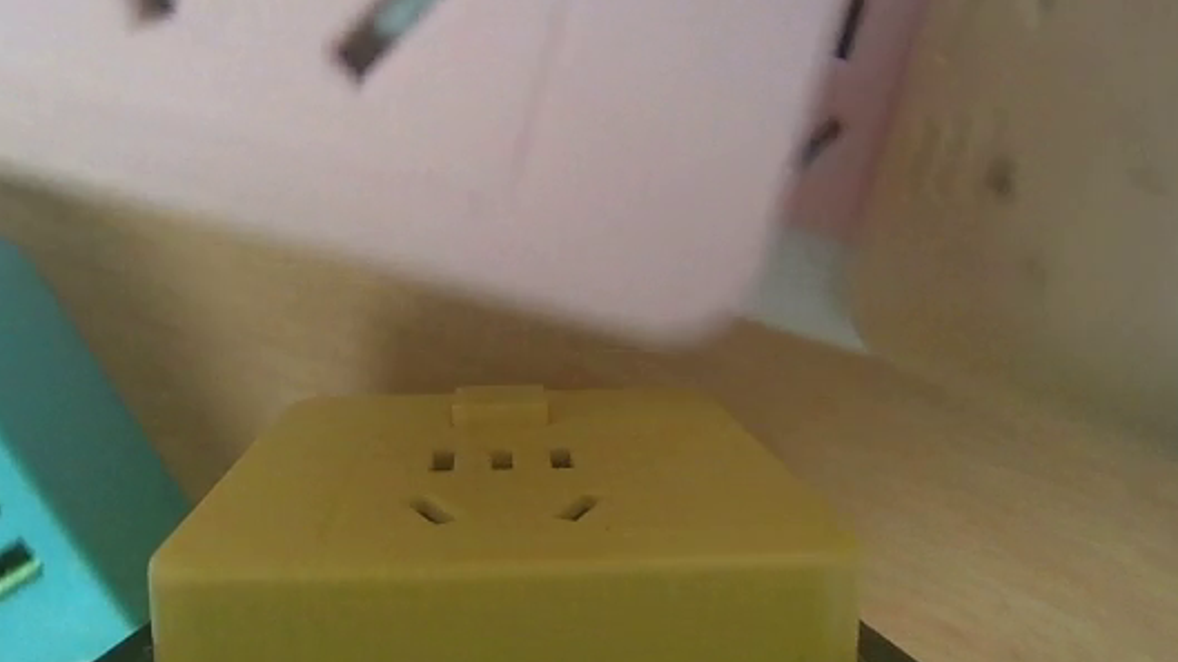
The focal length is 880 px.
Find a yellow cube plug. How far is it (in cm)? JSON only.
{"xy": [506, 622], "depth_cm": 6.8}
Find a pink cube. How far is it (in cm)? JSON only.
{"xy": [364, 18], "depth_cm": 4.4}
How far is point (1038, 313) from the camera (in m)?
0.065
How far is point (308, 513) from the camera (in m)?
0.080
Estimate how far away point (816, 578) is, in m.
0.069
